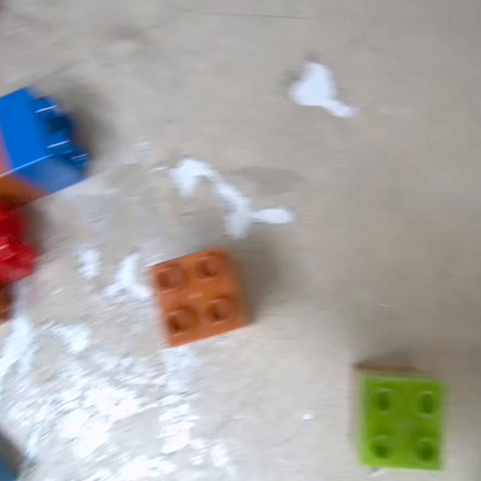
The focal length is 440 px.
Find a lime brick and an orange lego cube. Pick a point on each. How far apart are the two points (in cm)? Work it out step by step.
Lime brick: at (403, 401), depth ≈ 16.7 cm
Orange lego cube: at (198, 288), depth ≈ 17.3 cm
Difference in the image plane ≈ 8.8 cm
Depth difference = 17.3 − 16.7 = 0.6 cm
Total distance = √(difference in the image plane² + depth difference²) = √(8.8² + 0.6²) = 8.8 cm
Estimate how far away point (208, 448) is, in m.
0.209
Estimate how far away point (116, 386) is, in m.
0.212
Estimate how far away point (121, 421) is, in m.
0.212
